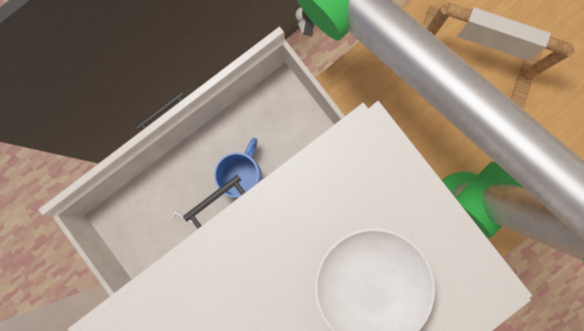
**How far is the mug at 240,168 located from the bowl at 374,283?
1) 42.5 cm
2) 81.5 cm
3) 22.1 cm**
1

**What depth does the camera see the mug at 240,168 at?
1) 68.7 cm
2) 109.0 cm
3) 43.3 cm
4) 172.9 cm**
2

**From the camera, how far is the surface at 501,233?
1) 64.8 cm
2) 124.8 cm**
2

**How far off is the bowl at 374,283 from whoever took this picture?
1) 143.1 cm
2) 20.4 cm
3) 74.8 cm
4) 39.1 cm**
3

